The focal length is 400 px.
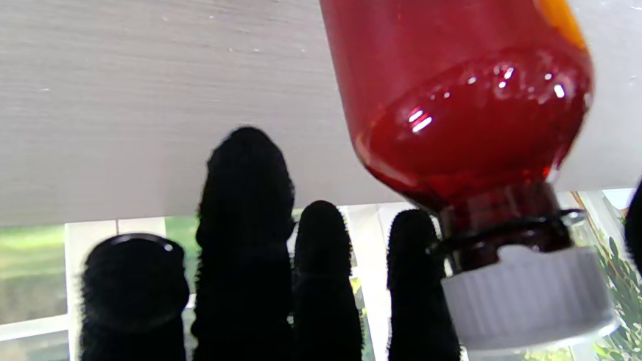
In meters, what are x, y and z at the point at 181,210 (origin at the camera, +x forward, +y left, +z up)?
(0.375, 0.133, -0.029)

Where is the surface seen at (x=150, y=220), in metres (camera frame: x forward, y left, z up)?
(0.377, 0.164, -0.039)

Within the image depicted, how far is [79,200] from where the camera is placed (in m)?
0.30

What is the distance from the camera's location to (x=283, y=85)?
0.730 feet

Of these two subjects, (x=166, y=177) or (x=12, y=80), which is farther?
(x=166, y=177)

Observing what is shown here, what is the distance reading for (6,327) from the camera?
300 millimetres

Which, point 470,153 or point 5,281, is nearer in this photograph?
point 470,153

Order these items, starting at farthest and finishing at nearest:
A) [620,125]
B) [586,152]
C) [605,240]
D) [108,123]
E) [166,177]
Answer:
1. [605,240]
2. [586,152]
3. [620,125]
4. [166,177]
5. [108,123]

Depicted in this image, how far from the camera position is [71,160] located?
0.24 meters

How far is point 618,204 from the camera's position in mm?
904

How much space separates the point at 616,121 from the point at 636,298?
20.64 inches

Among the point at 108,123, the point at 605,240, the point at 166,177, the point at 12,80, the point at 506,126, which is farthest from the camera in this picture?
the point at 605,240

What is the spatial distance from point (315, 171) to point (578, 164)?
0.38 metres

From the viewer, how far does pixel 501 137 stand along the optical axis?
86 millimetres

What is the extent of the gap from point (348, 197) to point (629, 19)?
0.28m

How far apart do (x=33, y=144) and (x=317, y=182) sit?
227 mm

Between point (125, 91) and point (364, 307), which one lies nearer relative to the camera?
point (125, 91)

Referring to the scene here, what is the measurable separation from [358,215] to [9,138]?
363 millimetres

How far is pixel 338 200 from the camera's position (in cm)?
45.3

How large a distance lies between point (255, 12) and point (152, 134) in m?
0.11

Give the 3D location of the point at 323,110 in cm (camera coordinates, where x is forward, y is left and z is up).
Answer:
(25.8, -0.1, 4.4)

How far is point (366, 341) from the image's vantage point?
17.44 inches

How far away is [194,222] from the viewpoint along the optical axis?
1.298 ft
